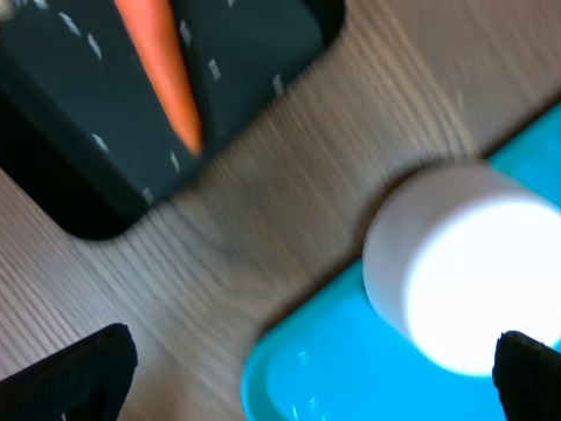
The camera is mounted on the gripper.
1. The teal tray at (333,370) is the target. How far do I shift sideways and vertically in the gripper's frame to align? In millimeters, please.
It's 12 mm right and 133 mm down in the gripper's frame.
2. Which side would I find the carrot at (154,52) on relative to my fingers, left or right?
Looks like left.
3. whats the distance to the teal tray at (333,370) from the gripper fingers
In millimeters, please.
It measures 172 mm.
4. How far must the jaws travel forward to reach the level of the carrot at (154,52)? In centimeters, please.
About 14 cm along the axis.
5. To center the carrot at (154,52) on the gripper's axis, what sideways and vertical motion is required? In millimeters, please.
The sideways and vertical offset from the gripper's axis to the carrot at (154,52) is 85 mm left and 60 mm up.
